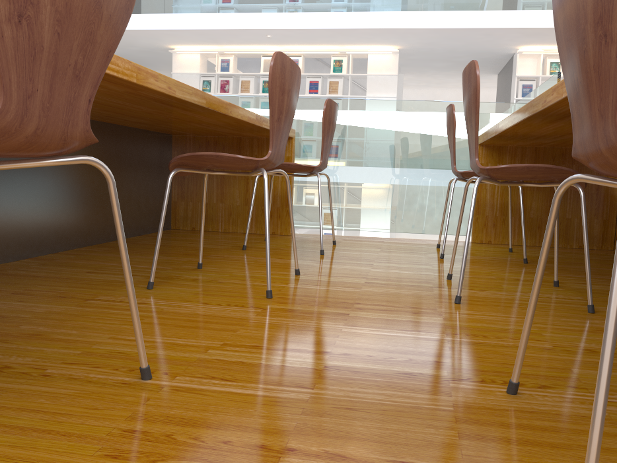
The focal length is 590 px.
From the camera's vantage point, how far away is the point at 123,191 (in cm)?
290

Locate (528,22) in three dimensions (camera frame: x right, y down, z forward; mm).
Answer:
(2818, -2678, 7497)

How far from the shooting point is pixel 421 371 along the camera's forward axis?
1068mm

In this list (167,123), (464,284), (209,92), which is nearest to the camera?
(464,284)

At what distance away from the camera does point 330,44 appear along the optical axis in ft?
29.2

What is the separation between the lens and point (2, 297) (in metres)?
1.54

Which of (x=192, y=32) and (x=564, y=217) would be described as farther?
(x=192, y=32)

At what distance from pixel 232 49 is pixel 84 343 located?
29.4ft

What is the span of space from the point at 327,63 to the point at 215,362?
1082cm

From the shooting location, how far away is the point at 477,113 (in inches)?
65.7

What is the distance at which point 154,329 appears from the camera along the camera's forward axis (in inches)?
50.8

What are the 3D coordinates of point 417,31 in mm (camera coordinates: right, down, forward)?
(1474, -2697, 7908)

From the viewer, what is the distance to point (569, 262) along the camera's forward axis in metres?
2.65

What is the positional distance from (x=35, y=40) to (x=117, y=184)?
2.23m

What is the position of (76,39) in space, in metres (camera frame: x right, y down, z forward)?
(-0.30, -0.25, 0.76)

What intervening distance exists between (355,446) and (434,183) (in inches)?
109

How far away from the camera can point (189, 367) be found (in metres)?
1.05

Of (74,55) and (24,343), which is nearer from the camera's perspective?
(74,55)

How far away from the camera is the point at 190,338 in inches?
48.3

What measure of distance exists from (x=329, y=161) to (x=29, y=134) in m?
2.78

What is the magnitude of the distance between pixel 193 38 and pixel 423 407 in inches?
346

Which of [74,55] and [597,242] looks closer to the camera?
[74,55]

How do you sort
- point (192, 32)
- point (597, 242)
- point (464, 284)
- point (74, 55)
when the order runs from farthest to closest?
point (192, 32)
point (597, 242)
point (464, 284)
point (74, 55)
